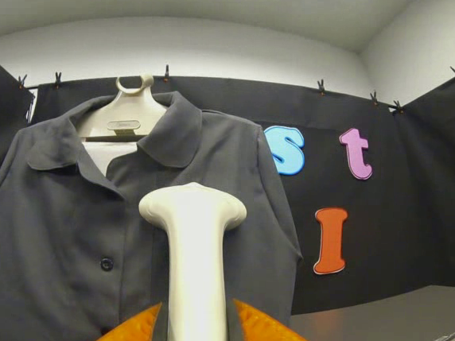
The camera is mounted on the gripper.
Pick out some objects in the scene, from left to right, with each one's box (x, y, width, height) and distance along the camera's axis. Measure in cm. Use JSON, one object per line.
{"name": "beige plastic hanger", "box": [76, 74, 90, 67], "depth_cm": 38.2}
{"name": "blue letter", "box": [264, 126, 41, 49], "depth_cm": 106.3}
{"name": "orange letter", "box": [313, 207, 35, 68], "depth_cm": 100.4}
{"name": "pink letter", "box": [340, 128, 32, 52], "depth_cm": 108.9}

